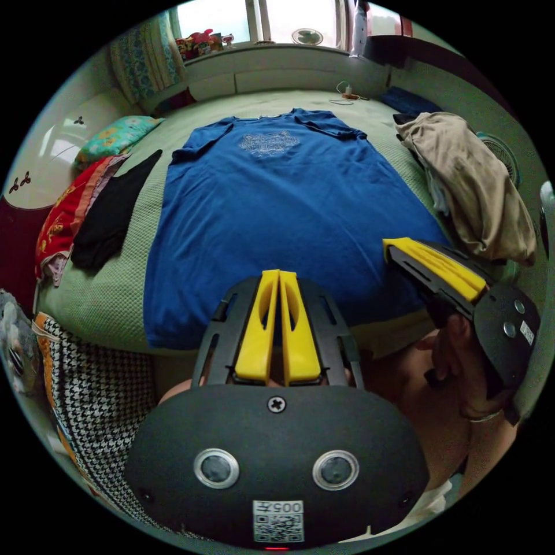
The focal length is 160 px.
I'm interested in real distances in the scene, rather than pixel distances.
<question>how far is it the spot at pixel column 337, row 283 to the spot at pixel column 352, row 250
Reply in plain English.</question>
<answer>The distance is about 6.7 cm.</answer>
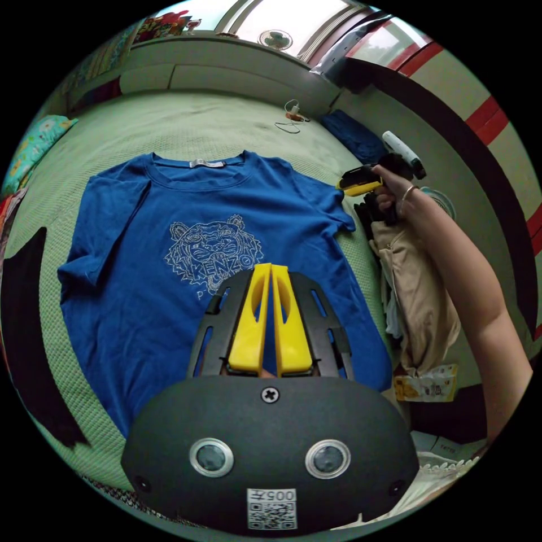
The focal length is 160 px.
<question>how far is it the spot at pixel column 184, row 237 to the spot at pixel column 211, row 161
Reply in plain English.</question>
<answer>The distance is about 26.9 cm.</answer>
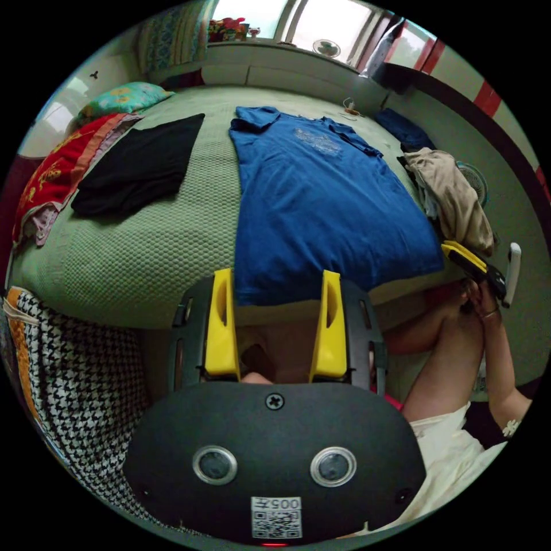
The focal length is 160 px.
<question>how far is it the spot at pixel column 280, row 228 to the spot at pixel column 307, row 303
Reply in plain English.</question>
<answer>The distance is about 16.9 cm.</answer>
